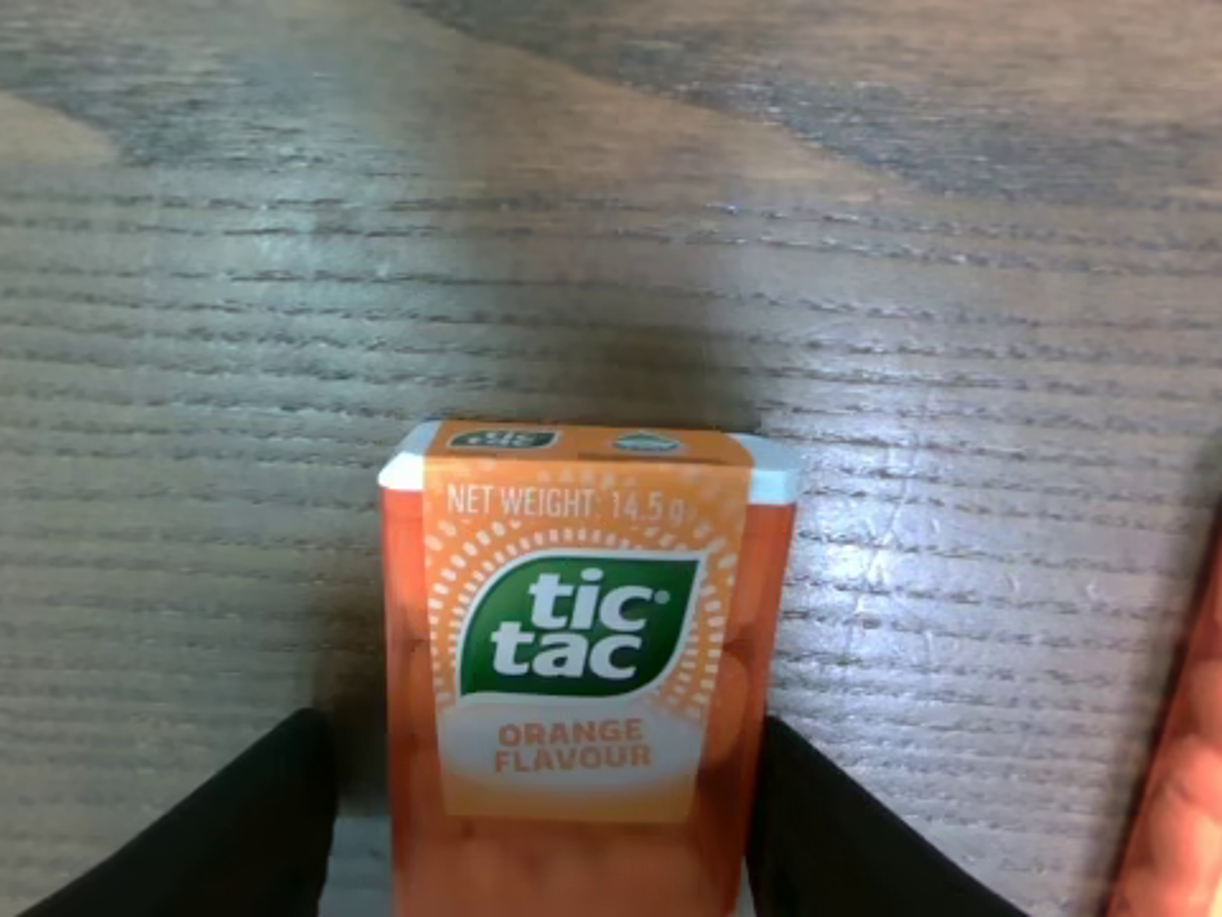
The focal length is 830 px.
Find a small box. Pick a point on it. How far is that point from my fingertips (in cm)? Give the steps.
Where the fingertips would meet: at (521, 766), depth ≈ 9.6 cm
Small box: at (591, 538), depth ≈ 7.3 cm
Ahead = object depth - fingertip depth = 7.3 - 9.6 = -2.3 cm
Right of the fingertips ≈ 0.6 cm
Down from the fingertips ≈ -2.9 cm
Straight-line distance = √(ahead² + right² + down²) = √((-2.3)² + 0.6² + (-2.9)²) = 3.7 cm
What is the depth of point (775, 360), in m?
0.086
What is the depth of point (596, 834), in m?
0.081
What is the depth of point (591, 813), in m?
0.080
